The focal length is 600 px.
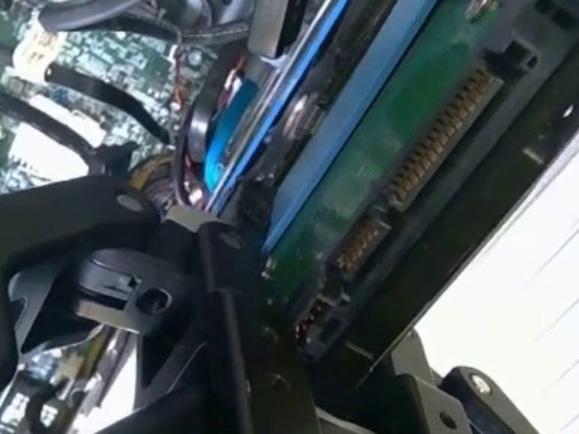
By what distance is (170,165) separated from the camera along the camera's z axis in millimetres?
292

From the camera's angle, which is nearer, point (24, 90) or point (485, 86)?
point (485, 86)

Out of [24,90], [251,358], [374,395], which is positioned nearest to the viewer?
[251,358]

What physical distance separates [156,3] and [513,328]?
0.32 meters

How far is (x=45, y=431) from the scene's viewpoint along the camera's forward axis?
1.263 ft

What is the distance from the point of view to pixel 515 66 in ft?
0.28

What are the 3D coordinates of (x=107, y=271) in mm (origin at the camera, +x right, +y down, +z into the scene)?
(-33, 10, 106)

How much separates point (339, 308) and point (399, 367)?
17mm

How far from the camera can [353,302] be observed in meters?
0.10

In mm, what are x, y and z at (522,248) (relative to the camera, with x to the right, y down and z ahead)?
(155, 21, 399)

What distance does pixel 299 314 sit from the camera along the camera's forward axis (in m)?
0.11

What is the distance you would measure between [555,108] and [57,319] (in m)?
0.09

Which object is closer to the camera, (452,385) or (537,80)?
(537,80)

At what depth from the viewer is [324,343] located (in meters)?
0.10

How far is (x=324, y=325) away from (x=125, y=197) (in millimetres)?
44

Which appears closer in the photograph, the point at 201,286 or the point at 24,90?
the point at 201,286

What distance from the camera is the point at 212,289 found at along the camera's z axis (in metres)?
0.10

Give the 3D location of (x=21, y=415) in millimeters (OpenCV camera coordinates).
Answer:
(-189, 139, 402)

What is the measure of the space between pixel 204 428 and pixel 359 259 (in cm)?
4.1

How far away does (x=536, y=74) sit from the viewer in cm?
8.6

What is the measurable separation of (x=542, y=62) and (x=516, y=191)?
0.02 m

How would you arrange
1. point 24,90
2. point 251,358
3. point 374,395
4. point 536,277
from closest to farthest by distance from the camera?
point 251,358 < point 374,395 < point 24,90 < point 536,277

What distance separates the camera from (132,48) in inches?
12.93
